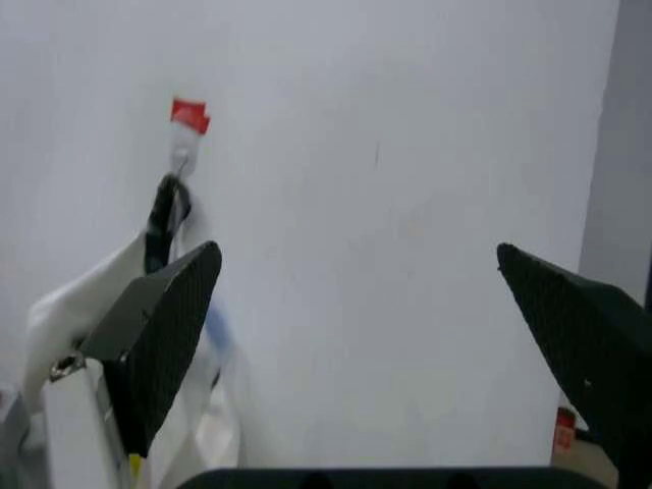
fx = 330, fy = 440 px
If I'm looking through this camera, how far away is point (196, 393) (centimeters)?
Approximately 38.5 cm
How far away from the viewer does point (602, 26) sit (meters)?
Approximately 0.369 m
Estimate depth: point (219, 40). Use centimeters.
Approximately 44.8 cm
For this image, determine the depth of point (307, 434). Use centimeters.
Approximately 40.4 cm
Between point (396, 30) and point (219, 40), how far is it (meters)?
Approximately 0.237 m
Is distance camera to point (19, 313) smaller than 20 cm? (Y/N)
N
